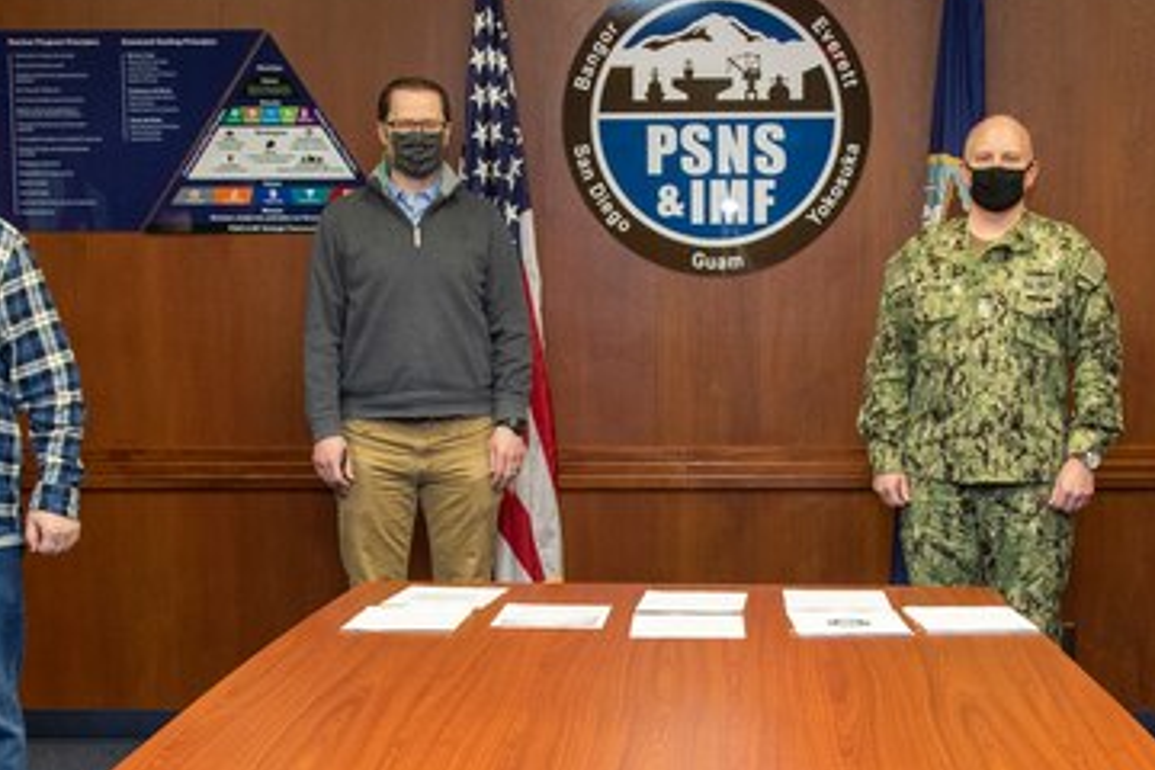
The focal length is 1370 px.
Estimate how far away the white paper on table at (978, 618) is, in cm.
210.4
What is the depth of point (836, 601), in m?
2.256
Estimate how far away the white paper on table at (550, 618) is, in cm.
212.1
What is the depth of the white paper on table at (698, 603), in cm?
224.4
